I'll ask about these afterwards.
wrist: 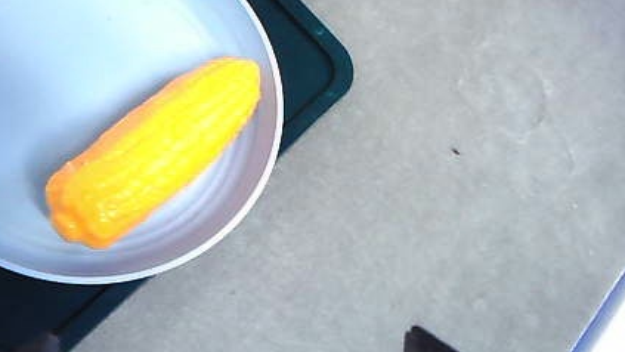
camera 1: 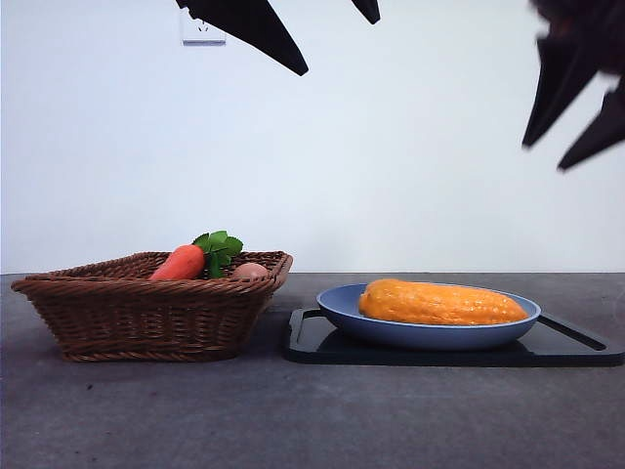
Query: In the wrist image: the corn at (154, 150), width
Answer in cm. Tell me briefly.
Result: I'd say 4.8cm.
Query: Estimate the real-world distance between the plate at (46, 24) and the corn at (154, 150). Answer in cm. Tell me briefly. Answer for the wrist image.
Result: I'd say 10.6cm.
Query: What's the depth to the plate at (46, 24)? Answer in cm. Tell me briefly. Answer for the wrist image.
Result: Approximately 37.8cm.
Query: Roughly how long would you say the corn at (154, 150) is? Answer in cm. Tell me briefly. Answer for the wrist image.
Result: Around 14.2cm long.
